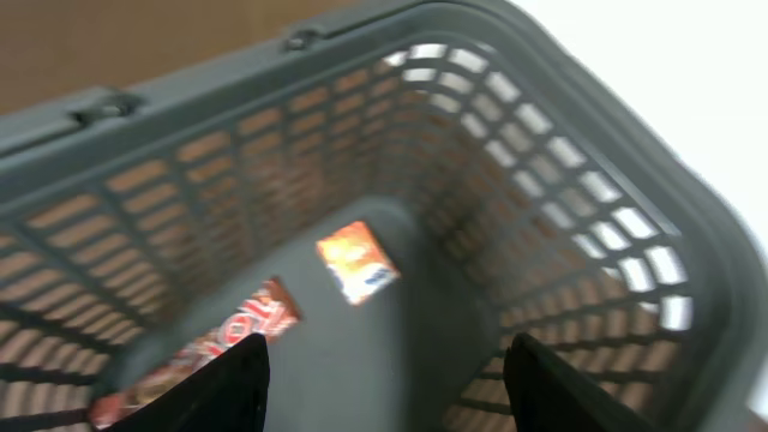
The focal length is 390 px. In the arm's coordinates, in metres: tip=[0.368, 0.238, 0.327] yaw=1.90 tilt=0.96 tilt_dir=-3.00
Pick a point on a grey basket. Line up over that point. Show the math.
Grey basket: pixel (420, 103)
Where the gripper would land: (300, 401)
Error right in the picture ~ 0.068 m
Error up in the picture ~ 0.230 m
Picture right, in the arm's axes = (cos(yaw), sin(yaw)) = (cos(1.90), sin(1.90)) = (-0.323, 0.946)
Picture up, in the arm's axes = (-sin(yaw), cos(yaw)) = (-0.946, -0.323)
Move = error right * picture right + error up * picture up = 0.068 * (-0.323, 0.946) + 0.230 * (-0.946, -0.323) = (-0.240, -0.010) m
Goal = tip + move = (0.368, 0.238) + (-0.240, -0.010) = (0.128, 0.228) m
Distance to move = sqrt((-0.240)**2 + (-0.010)**2) = 0.240 m
Lined up to begin with (within 0.02 m)? 0.240 >= 0.02, so no
